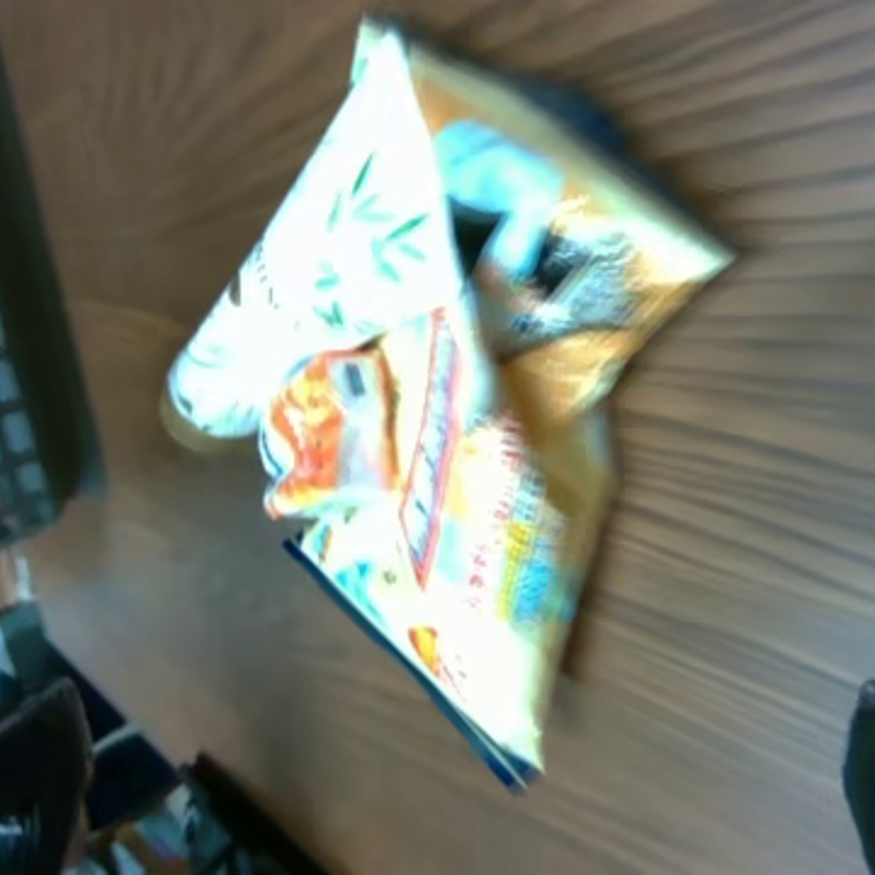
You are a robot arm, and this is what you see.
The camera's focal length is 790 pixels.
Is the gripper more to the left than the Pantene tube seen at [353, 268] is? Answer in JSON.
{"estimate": false}
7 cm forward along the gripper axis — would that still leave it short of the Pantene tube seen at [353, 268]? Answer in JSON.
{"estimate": true}
